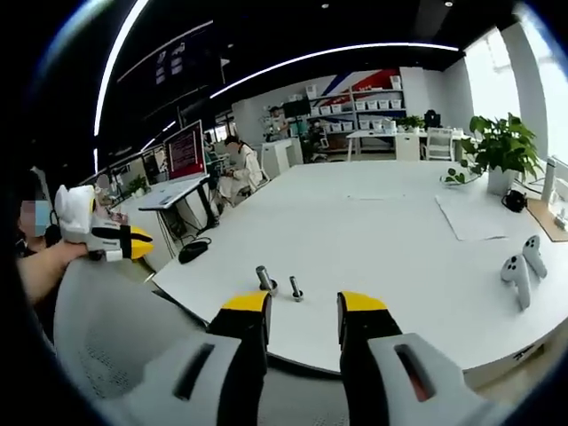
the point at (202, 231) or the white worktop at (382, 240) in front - The white worktop at (382, 240).
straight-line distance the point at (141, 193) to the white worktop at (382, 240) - 11 ft.
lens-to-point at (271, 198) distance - 3 ft.
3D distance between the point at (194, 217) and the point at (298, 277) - 7 ft.
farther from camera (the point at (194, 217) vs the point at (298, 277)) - The point at (194, 217).
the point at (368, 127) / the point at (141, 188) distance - 18 ft.
